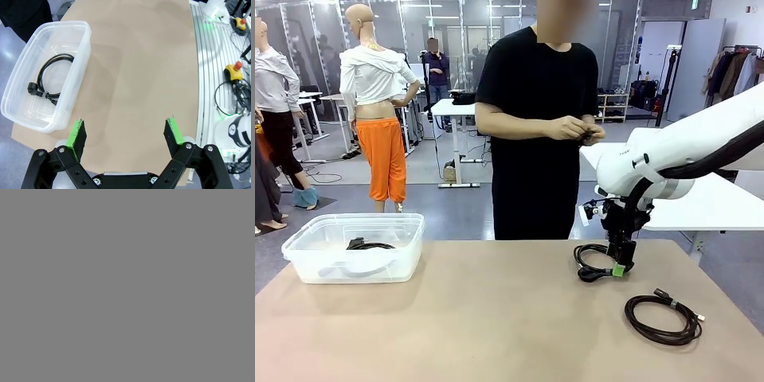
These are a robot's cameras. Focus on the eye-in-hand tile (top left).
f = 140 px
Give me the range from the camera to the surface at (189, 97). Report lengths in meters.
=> ~0.414 meters.
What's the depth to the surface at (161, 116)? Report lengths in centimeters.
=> ~39.6 centimeters.
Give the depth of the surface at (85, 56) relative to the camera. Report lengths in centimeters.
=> ~41.4 centimeters.
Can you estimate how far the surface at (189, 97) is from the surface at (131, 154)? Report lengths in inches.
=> ~9.6 inches.
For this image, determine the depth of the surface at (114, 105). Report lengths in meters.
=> ~0.410 meters.
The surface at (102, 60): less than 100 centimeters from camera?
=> Yes.
